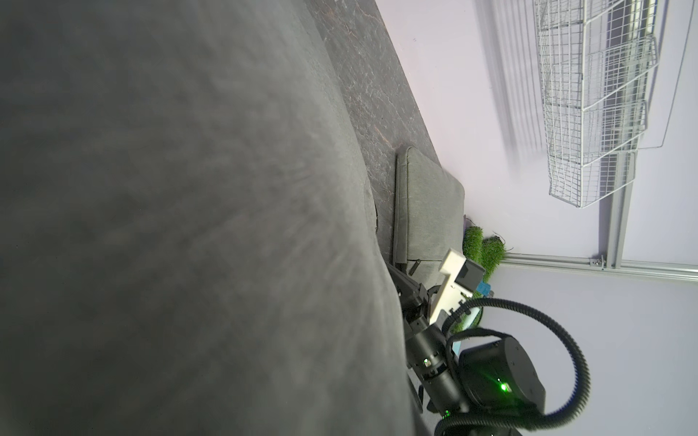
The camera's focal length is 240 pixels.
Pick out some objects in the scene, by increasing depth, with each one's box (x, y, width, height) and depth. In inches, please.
- white device: [429, 249, 51, 79]; 11.6 in
- gray fabric cushion: [393, 147, 71, 129]; 21.3 in

